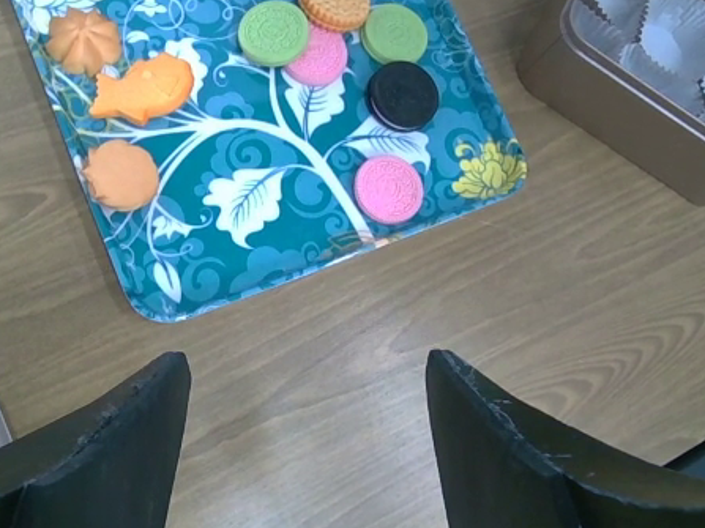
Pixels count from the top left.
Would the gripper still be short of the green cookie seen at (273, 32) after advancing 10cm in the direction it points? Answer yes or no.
Yes.
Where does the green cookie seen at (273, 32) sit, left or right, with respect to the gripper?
Left.
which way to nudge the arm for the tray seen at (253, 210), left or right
Left.
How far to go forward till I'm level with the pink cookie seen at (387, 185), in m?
0.211m.
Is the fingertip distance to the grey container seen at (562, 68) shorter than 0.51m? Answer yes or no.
Yes.
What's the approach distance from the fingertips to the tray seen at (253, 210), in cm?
18.7cm.
